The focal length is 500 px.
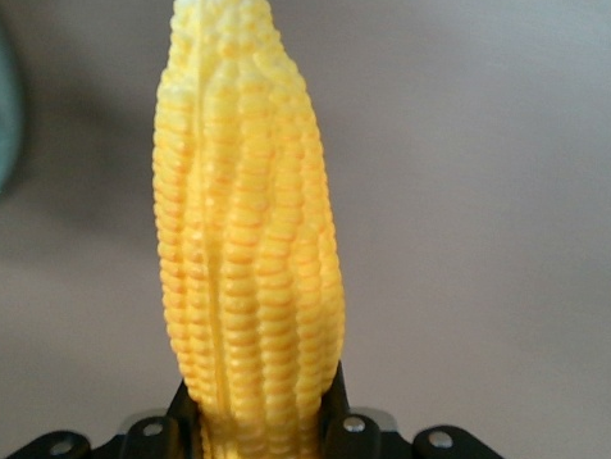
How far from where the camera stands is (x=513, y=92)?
12.38 inches

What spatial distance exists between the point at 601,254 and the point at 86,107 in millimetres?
393

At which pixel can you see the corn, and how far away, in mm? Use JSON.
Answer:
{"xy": [245, 237], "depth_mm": 115}

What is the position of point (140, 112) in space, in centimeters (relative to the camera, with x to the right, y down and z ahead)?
(-12.3, -8.7, 36.3)

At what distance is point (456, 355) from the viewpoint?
415mm

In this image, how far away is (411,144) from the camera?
34.1 centimetres

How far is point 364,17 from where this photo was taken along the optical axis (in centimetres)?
30.8

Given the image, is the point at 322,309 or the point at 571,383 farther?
the point at 571,383

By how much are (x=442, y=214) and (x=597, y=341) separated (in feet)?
0.527

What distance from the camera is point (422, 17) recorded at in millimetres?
303

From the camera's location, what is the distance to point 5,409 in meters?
0.548

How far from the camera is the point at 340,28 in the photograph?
31.4 cm

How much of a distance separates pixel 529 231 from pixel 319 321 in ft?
0.916

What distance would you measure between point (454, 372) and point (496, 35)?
269mm

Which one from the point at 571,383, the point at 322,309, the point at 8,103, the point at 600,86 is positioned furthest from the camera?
the point at 571,383

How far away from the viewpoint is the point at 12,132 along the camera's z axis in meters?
0.347

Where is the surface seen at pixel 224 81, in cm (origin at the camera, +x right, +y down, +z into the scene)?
(-1.8, -3.4, 11.1)

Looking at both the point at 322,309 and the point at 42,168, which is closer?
the point at 322,309
